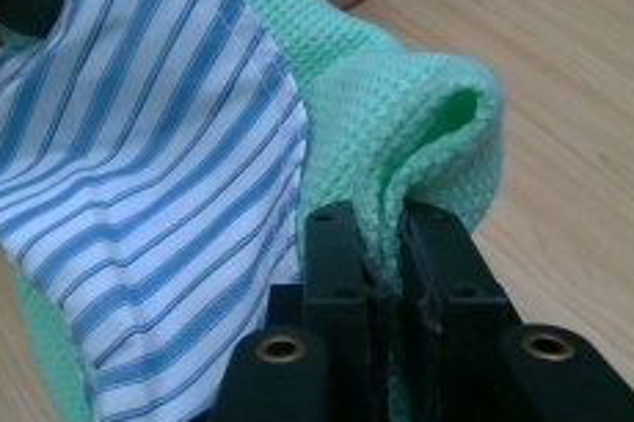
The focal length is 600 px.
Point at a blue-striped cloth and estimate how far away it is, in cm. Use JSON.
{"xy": [119, 153], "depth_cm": 14.5}
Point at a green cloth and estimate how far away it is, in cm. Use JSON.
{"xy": [403, 106], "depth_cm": 9.9}
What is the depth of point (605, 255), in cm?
27.0
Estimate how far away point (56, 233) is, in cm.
12.5
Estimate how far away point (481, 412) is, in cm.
7.6
